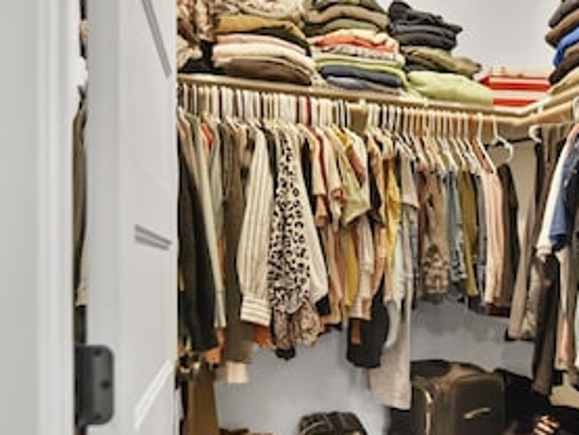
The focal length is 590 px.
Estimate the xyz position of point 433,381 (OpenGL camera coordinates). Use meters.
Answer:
(0.59, -0.66, -2.25)

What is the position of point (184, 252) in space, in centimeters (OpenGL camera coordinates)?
(-29, -11, -180)

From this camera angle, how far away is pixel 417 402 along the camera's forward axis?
2316 millimetres

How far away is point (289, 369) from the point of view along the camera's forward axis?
253cm

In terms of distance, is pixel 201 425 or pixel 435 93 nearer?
pixel 201 425

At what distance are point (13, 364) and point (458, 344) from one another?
2491mm

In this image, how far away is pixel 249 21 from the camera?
226 centimetres

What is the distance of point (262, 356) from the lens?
99.3 inches

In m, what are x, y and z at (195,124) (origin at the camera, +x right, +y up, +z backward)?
(-0.29, 0.30, -2.00)

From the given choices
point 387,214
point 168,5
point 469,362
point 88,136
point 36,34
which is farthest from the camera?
point 469,362

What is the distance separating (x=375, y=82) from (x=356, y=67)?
0.10 meters

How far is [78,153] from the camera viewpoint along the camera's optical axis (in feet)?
3.06

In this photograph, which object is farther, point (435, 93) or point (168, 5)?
point (435, 93)

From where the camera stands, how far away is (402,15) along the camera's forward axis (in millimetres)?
2594

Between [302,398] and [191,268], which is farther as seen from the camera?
[302,398]

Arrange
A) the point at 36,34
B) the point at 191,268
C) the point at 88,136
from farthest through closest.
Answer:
the point at 191,268, the point at 88,136, the point at 36,34

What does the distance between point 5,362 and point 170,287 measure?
2.16 feet

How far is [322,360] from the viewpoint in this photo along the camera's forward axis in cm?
257

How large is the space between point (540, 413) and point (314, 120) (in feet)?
5.27

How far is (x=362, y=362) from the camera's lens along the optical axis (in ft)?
7.34

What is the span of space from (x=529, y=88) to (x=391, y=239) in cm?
106

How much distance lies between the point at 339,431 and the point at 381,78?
4.70ft

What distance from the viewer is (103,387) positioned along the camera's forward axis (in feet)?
1.98
